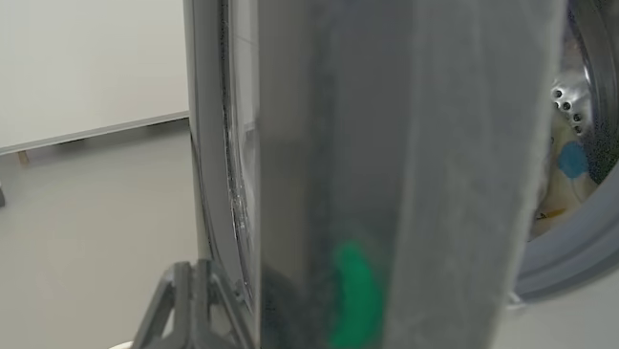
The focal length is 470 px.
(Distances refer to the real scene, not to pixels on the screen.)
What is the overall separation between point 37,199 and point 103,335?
1.581ft

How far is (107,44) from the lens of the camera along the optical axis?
1.177 m

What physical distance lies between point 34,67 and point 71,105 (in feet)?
0.443

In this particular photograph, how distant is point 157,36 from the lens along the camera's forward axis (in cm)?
125.2

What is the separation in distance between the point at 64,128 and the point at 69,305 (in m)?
0.656

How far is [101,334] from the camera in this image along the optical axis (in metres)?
0.668

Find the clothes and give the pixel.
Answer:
(561, 163)

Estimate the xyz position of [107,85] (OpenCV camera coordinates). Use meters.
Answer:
(-0.542, -0.247, 1.222)

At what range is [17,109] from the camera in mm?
1109

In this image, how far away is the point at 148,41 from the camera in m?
1.243

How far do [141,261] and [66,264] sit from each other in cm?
14.2

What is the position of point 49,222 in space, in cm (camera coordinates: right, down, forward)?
(-54.8, 9.8, 91.3)

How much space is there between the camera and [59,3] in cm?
107.0

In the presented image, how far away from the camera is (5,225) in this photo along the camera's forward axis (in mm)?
882

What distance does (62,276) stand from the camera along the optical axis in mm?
770
